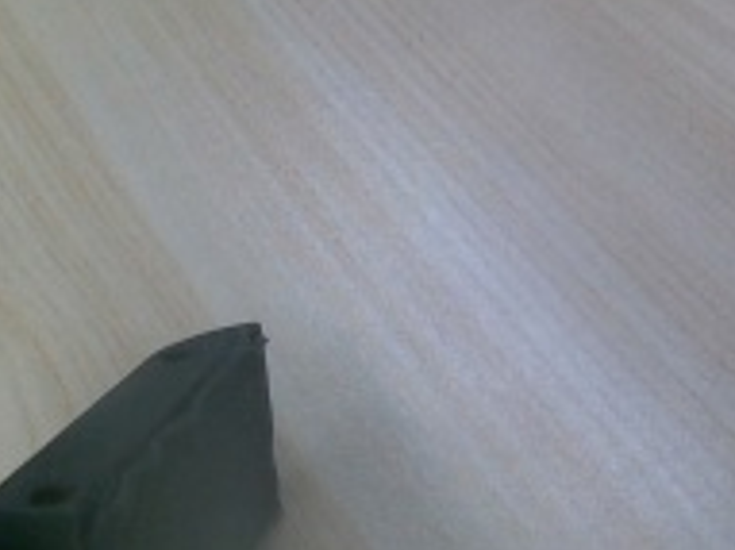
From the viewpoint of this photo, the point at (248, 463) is 8.3 cm away.
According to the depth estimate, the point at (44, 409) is 11.8 cm from the camera.
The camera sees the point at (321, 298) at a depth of 11.9 cm.
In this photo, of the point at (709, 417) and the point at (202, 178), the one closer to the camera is the point at (709, 417).
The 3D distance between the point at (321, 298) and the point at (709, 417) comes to 5.5 cm.
